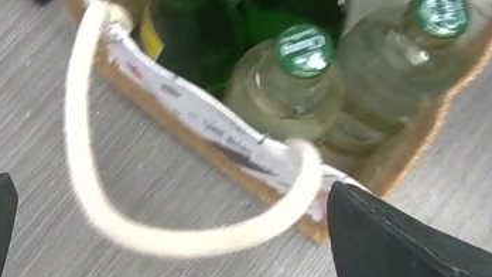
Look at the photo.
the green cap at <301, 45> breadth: 25 millimetres
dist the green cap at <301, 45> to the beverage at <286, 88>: 23 millimetres
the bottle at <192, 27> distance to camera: 293 millimetres
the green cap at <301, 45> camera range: 245 millimetres
